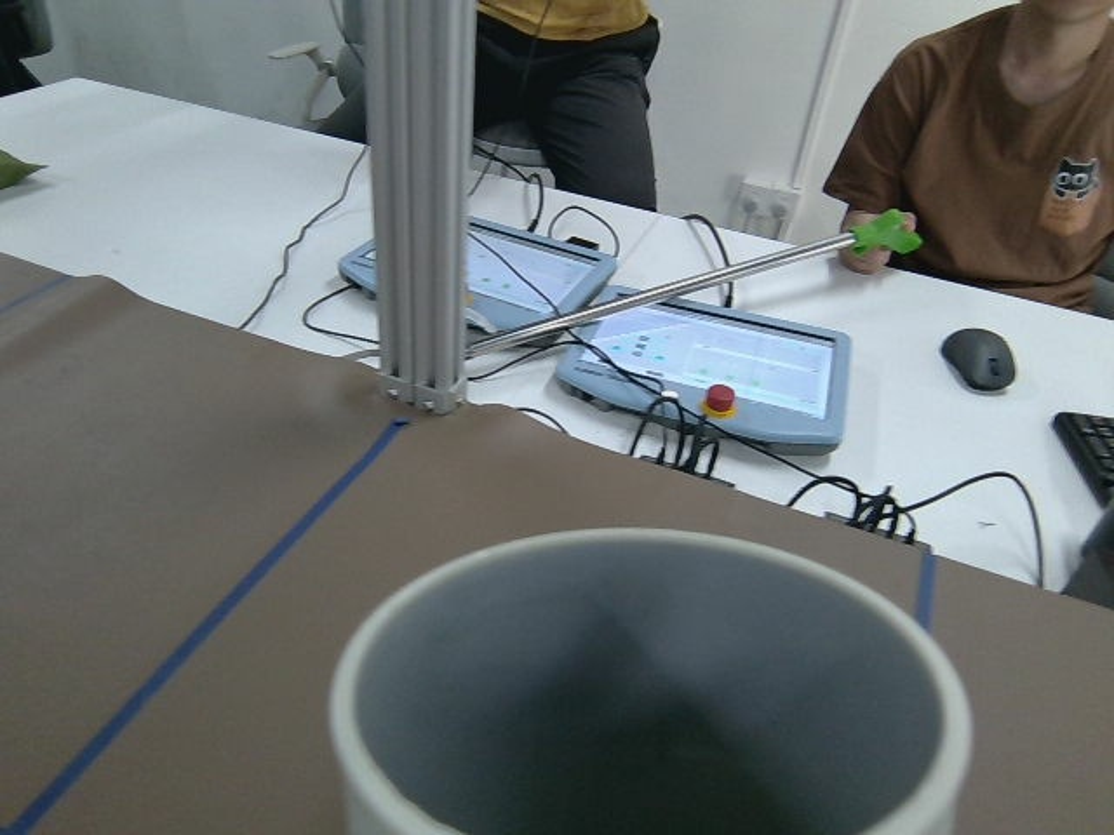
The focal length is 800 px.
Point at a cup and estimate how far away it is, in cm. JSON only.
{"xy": [575, 682], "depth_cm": 14.8}
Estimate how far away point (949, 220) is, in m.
1.320
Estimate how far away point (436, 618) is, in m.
0.136
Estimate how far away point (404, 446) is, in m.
0.615
